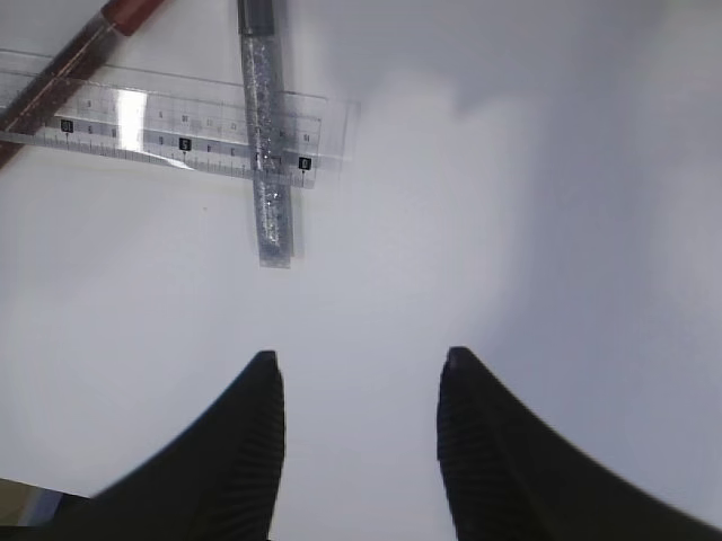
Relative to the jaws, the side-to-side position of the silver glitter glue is 35 millimetres left.
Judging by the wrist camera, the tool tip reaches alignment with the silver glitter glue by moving up.
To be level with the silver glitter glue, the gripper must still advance 125 millimetres.
